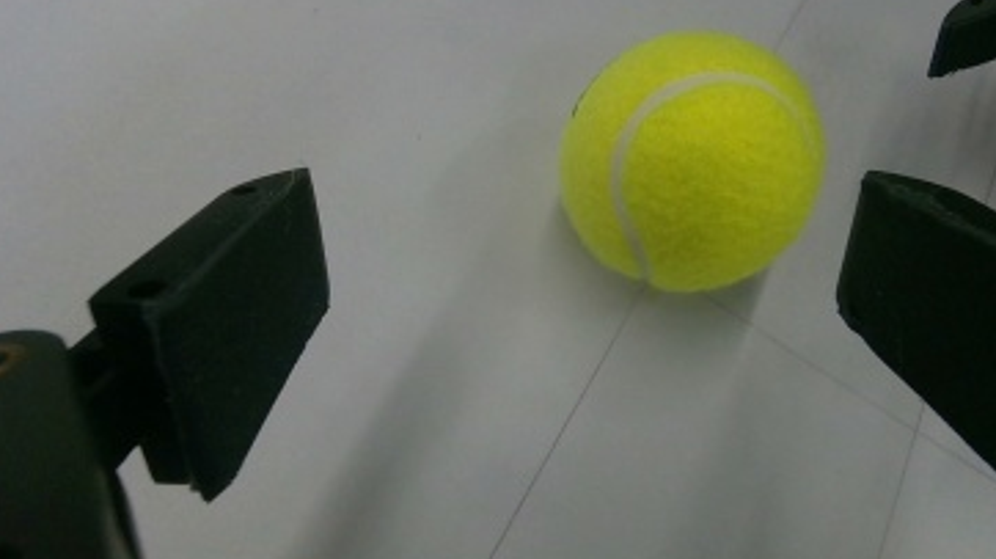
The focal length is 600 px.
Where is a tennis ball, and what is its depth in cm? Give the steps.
Pixel: (691, 144)
Edge pixels: (562, 162), (821, 162)
Size in pixels = 821 - 562 = 259 px
Actual size ≈ 6.0 cm
Depth = focal length * actual size / size in pixels = 600 * 6.0 / 259 = 13.9 cm
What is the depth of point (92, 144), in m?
0.165
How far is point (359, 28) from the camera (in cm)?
19.6
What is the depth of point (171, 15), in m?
0.185
